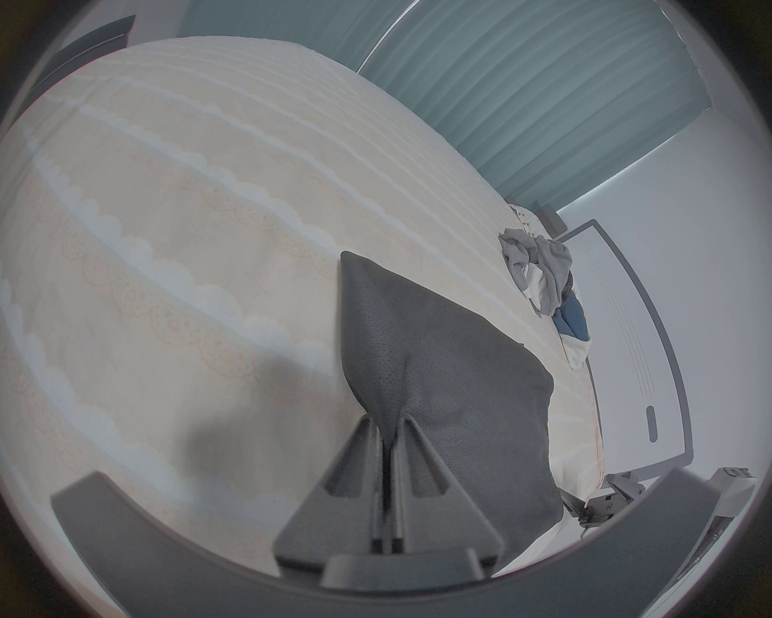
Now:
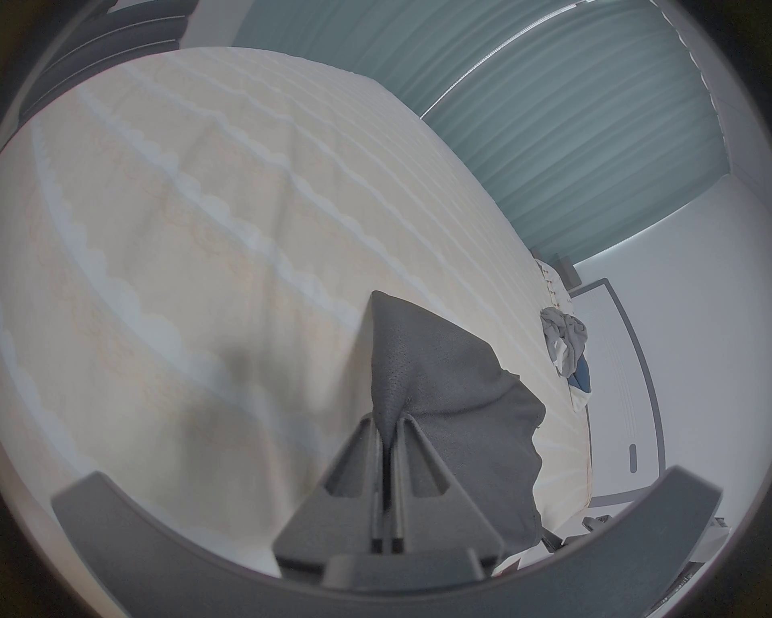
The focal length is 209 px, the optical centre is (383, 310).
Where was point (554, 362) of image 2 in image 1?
[525, 293]
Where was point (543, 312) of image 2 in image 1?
[503, 232]
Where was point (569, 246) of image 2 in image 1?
[549, 191]
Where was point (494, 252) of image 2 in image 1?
[393, 142]
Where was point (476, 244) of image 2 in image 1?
[336, 119]
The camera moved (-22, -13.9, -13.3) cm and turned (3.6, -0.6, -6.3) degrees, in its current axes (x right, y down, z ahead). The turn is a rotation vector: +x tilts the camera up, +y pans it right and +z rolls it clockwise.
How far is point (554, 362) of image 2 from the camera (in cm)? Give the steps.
In image 1: (525, 293)
Lens distortion: too large to triangulate
Depth ≈ 52.4 cm
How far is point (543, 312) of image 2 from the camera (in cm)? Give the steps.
In image 1: (503, 232)
Lens distortion: too large to triangulate
Depth ≈ 61.6 cm
